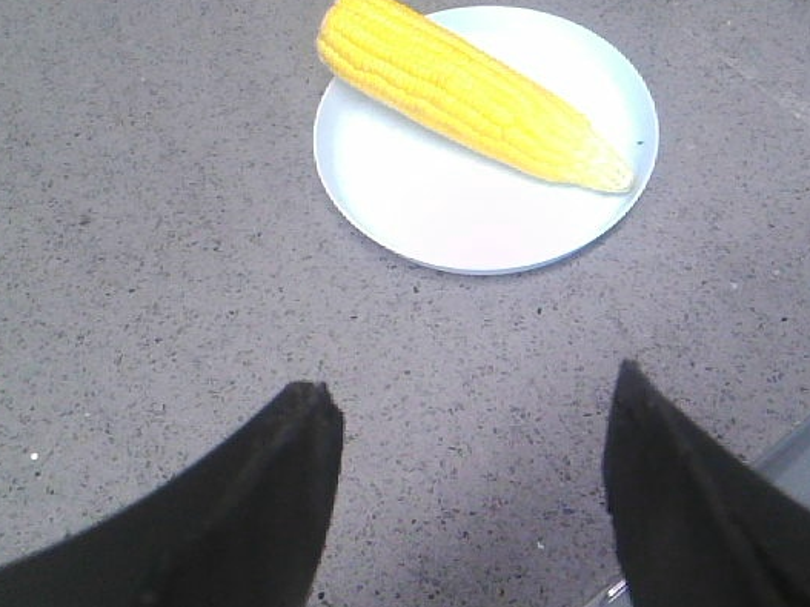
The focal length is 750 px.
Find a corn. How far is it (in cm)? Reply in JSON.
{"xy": [385, 48], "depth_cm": 38.4}
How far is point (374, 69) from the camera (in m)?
0.39
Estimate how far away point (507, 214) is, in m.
0.39
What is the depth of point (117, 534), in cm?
7.5
